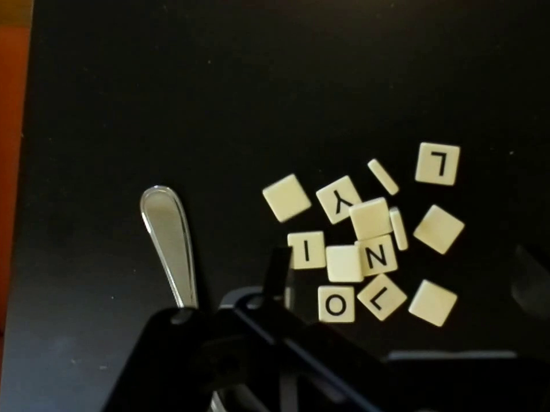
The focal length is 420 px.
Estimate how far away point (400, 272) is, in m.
0.22
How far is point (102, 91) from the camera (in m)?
0.22
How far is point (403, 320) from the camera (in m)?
0.22
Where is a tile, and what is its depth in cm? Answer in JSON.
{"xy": [432, 302], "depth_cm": 21.7}
